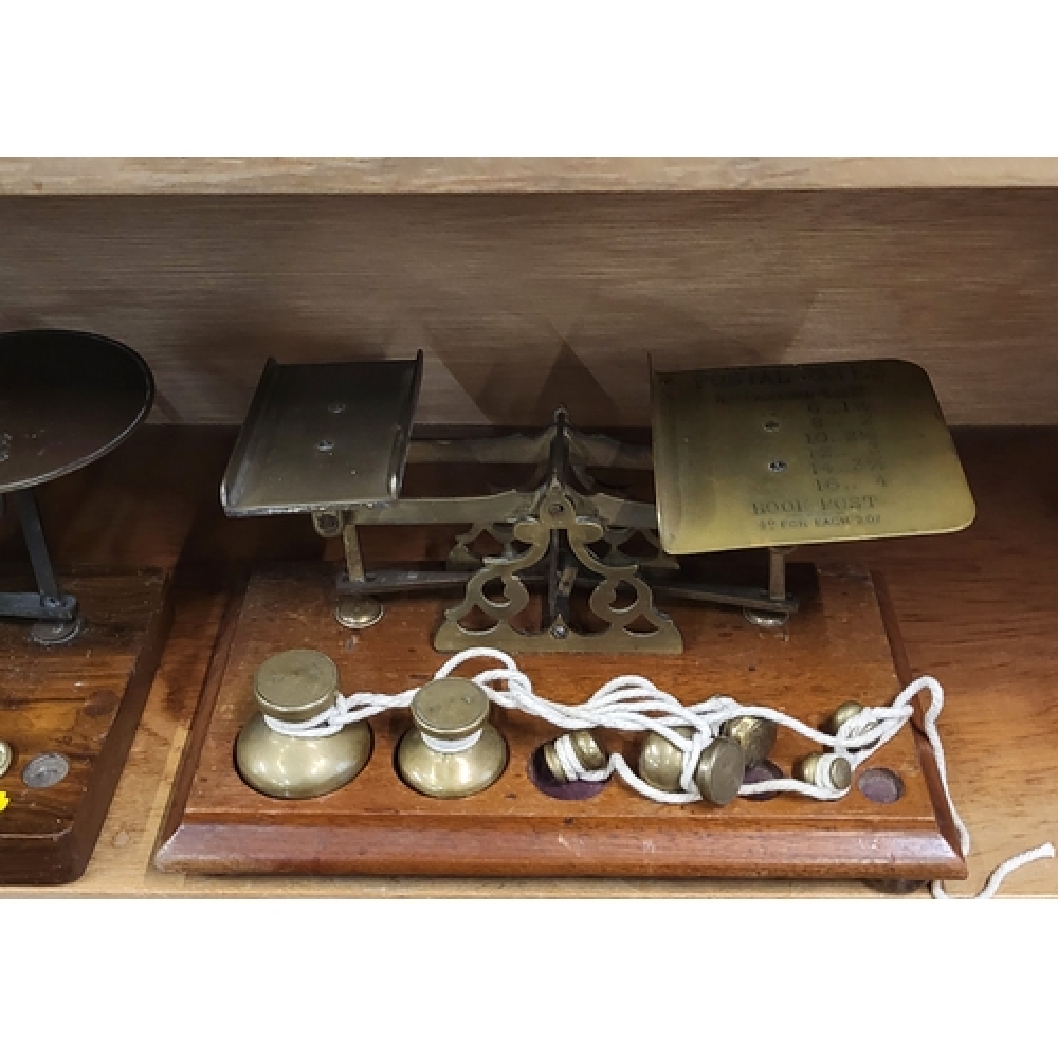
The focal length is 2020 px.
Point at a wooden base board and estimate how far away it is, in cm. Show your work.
Pixel: (530, 813)
Opposite edges: (187, 756), (929, 756)
Size in the image = 929 - 187 = 742 px
Actual size ≈ 21.9 cm
Distance from the camera = focal length · actual size / size in the image = 2020 · 21.9 / 742 = 59.6 cm
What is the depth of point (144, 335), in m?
0.742
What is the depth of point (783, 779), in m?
0.595
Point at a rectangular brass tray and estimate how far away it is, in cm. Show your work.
Pixel: (805, 458)
Opposite edges: (657, 458), (957, 458)
Size in the image = 957 - 657 = 300 px
Actual size ≈ 9.2 cm
Distance from the camera = focal length · actual size / size in the image = 2020 · 9.2 / 300 = 61.9 cm
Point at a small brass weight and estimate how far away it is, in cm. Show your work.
Pixel: (288, 752)
Opposite edges: (293, 650), (303, 796)
Size in the image = √((303 - 293)² + (796 - 650)²) = 146 px
Actual size ≈ 4.3 cm
Distance from the camera = focal length · actual size / size in the image = 2020 · 4.3 / 146 = 59.5 cm
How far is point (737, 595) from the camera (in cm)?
64.9
